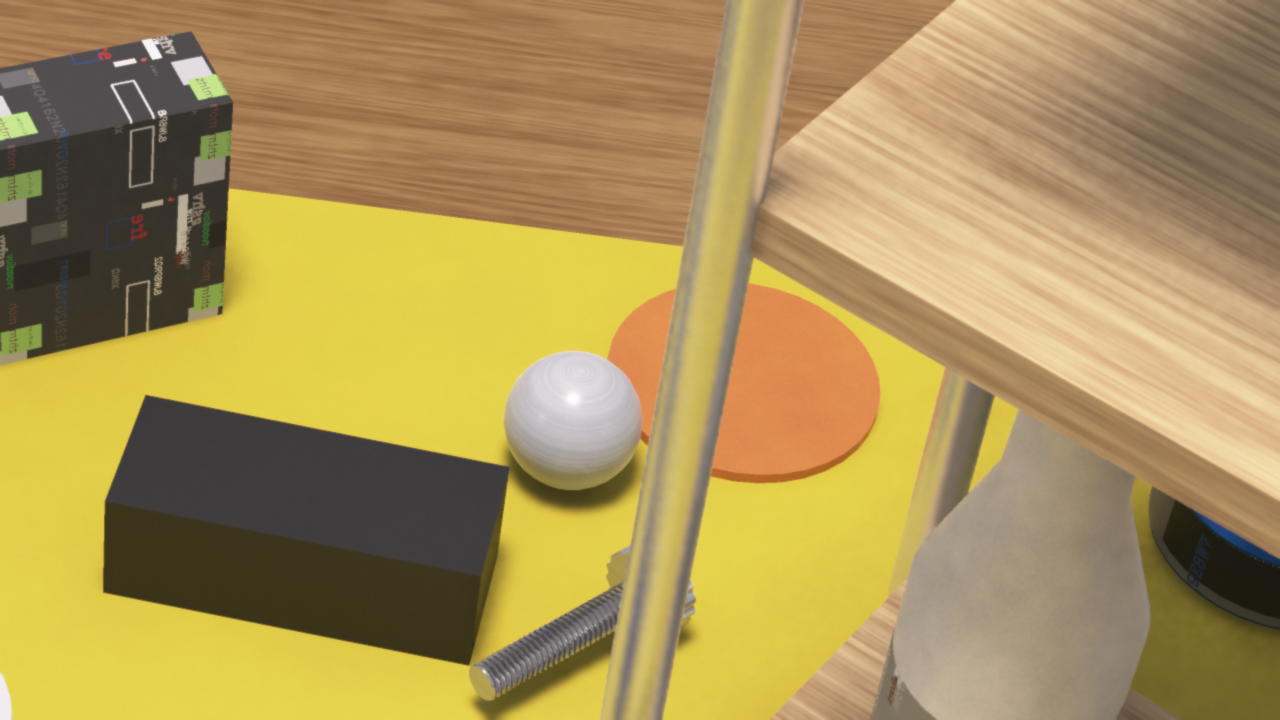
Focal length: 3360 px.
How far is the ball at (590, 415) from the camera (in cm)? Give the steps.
Actual span ~ 4.2 cm
Edge pixels: (505, 433), (640, 406)
Span in the image = sqrt((640 - 505)**2 + (433 - 406)**2) = 138 px
Distance = focal length * actual span / span in the image = 3360 * 4.2 / 138 = 102.3 cm
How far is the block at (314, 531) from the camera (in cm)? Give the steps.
Actual span ~ 11.3 cm
Edge pixels: (109, 490), (494, 567)
Span in the image = sqrt((494 - 109)**2 + (567 - 490)**2) = 393 px
Distance = focal length * actual span / span in the image = 3360 * 11.3 / 393 = 96.6 cm
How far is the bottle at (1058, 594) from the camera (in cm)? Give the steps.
Actual span ~ 5.9 cm
Edge pixels: (914, 556), (1149, 619)
Span in the image = sqrt((1149 - 914)**2 + (619 - 556)**2) = 243 px
Distance = focal length * actual span / span in the image = 3360 * 5.9 / 243 = 81.6 cm
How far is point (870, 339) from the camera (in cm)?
111.0
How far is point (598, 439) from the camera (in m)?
1.016
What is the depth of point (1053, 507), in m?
0.781
